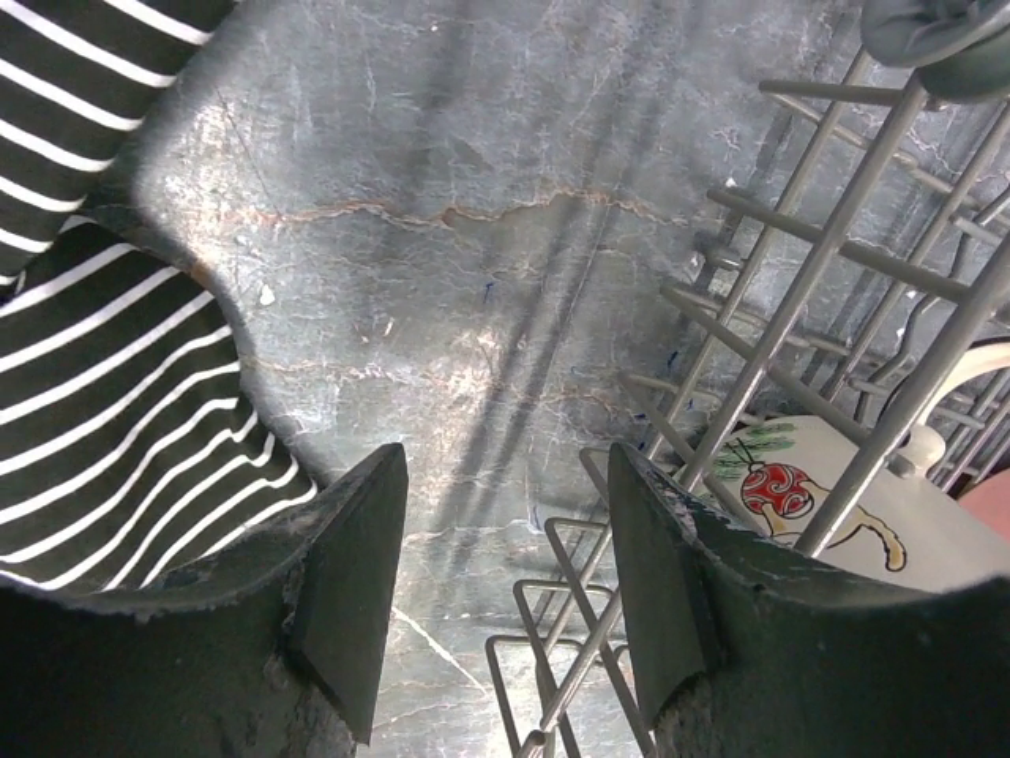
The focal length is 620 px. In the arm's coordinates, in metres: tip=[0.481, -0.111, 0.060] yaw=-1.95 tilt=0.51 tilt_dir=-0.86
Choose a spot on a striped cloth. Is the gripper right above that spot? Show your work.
Striped cloth: at (142, 461)
Going straight down, the gripper lands at: (471, 383)
Gap right in the picture: about -0.083 m
Gap up in the picture: about 0.003 m
Picture right, in the arm's axes = (cos(yaw), sin(yaw)) = (cos(-1.95), sin(-1.95)) = (-0.370, -0.929)
Picture up, in the arm's axes = (-sin(yaw), cos(yaw)) = (0.929, -0.370)
Move = gap right * picture right + gap up * picture up = -0.083 * (-0.370, -0.929) + 0.003 * (0.929, -0.370) = (0.033, 0.076) m
Target = tip + move = (0.481, -0.111) + (0.033, 0.076) = (0.514, -0.035) m
Distance to move = sqrt(0.033^2 + 0.076^2) = 0.083 m
Lined up (within 0.02 m)? 0.083 >= 0.02, so no
